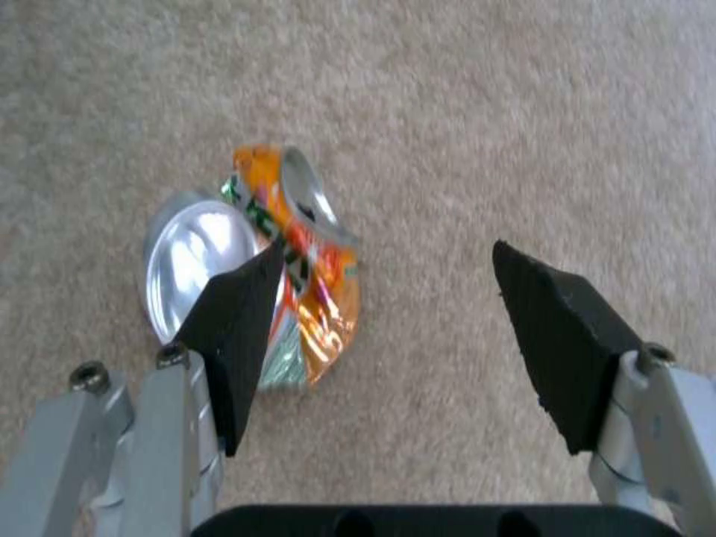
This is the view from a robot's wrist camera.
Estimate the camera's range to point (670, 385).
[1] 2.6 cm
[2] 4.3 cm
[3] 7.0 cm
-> 3
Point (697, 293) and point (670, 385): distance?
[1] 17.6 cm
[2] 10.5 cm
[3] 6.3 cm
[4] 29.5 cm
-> 4
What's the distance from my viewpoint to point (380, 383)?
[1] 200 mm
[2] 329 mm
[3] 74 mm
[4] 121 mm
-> 1
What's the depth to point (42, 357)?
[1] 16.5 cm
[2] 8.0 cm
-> 1
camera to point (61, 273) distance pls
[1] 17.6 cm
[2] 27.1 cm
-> 1
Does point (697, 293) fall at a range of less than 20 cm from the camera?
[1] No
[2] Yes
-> 1
